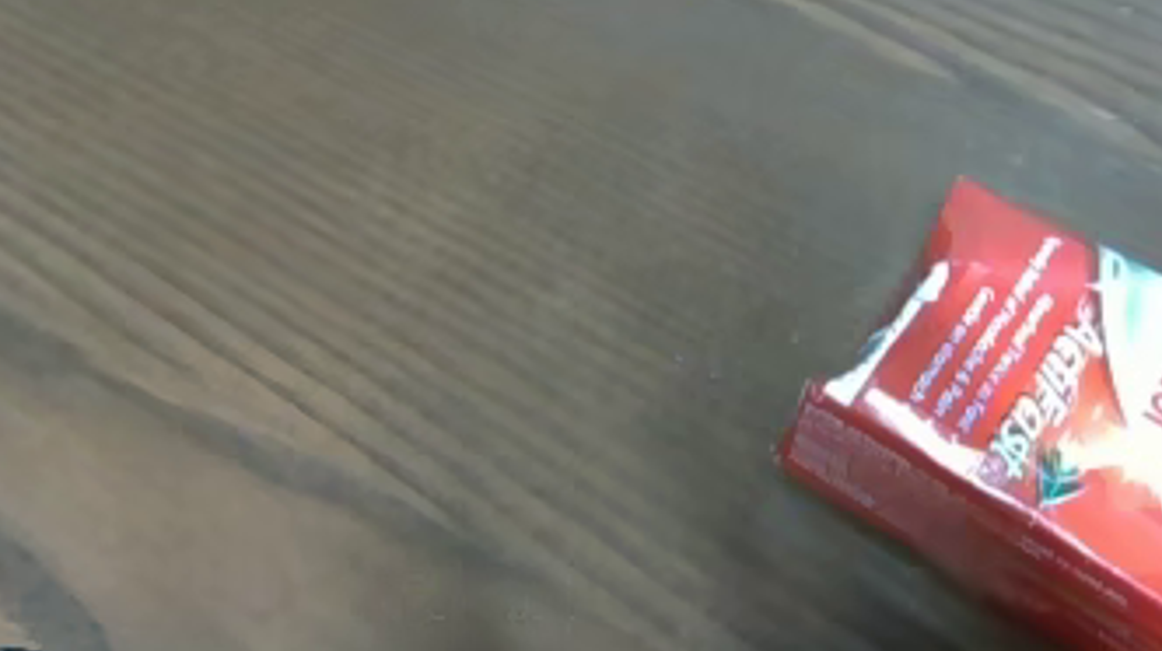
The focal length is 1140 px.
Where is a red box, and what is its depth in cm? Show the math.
Pixel: (1069, 428)
Edge pixels: (984, 594), (1147, 269)
Apparent size = √((1147 − 984)² + (594 − 269)²) = 364 px
Physical size ≈ 7.0 cm
Depth = focal length × physical size ÷ apparent size = 1140 × 7.0 ÷ 364 = 21.9 cm
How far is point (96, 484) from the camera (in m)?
0.234
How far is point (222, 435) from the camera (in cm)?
24.1
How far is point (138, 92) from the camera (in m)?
0.305
